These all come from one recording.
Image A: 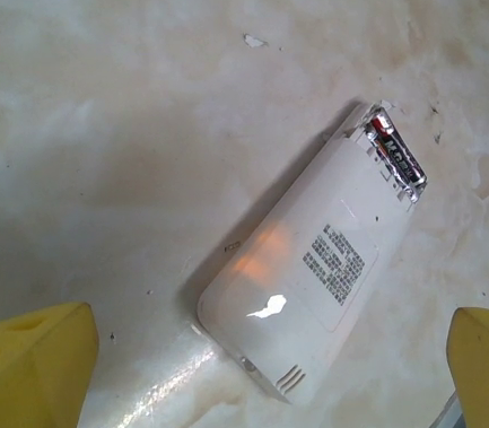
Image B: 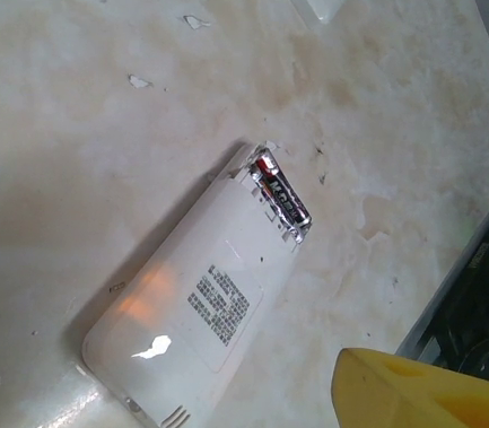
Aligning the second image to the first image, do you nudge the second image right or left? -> Right.
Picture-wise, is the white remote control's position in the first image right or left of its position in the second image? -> Right.
